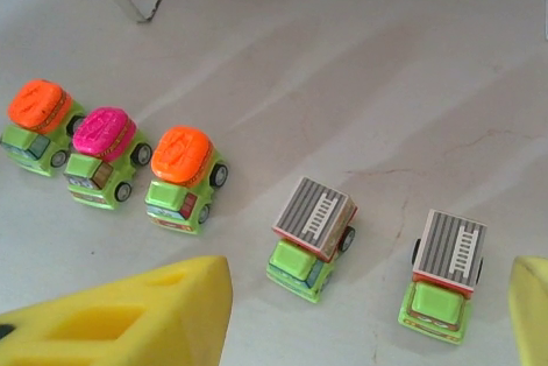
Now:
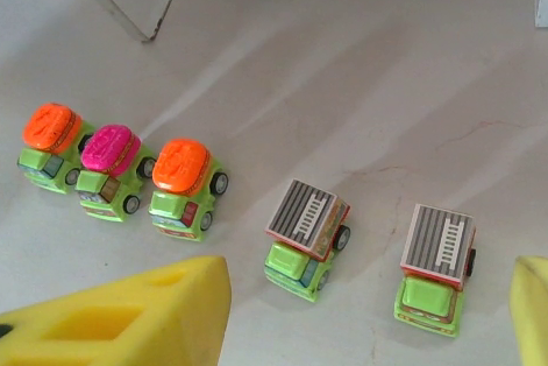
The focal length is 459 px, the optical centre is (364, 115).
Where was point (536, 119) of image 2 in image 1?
[545, 131]
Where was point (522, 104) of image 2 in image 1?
[531, 115]
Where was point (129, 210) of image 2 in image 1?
[120, 197]
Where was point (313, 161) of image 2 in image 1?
[317, 158]
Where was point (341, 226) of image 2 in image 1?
[347, 227]
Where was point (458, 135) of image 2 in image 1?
[467, 142]
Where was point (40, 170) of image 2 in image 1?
[24, 150]
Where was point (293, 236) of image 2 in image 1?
[302, 235]
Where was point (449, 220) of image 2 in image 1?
[464, 228]
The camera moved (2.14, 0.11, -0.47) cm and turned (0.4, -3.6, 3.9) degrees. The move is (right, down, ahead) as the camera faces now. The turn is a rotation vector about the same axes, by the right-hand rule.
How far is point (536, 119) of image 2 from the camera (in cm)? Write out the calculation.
Match in image 1: (545, 131)
Lens distortion: small
Without the rotation = (545, 131) rotated by (-0.4, 3.6, -3.9) degrees = (580, 121)
Parallax in x = 580 − 536 = 44 px
Pixels from centre = 580 − 364 = 216 px
Depth = (focal length × move right − pixels from centre × move ahead) / parallax = (459 × 2.14 − 216 × (-0.47)) / 44 = (982.26 − (-101.52)) / 44 = 1083.78 / 44 = 24.6 cm
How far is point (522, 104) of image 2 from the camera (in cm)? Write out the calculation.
Match in image 1: (531, 115)
Lens distortion: small
Without the rotation = (531, 115) rotated by (-0.4, 3.6, -3.9) degrees = (564, 106)
Parallax in x = 564 − 522 = 42 px
Pixels from centre = 564 − 364 = 200 px
Depth = (focal length × move right − pixels from centre × move ahead) / parallax = (459 × 2.14 − 200 × (-0.47)) / 42 = (982.26 − (-94)) / 42 = 1076.26 / 42 = 25.6 cm
